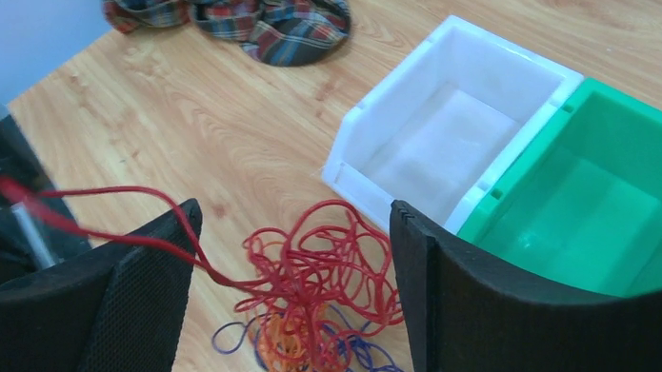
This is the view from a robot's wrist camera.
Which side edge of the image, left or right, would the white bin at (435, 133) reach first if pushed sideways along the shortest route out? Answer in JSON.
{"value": "right"}
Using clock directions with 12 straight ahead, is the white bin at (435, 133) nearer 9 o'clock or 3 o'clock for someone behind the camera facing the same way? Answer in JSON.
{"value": "3 o'clock"}
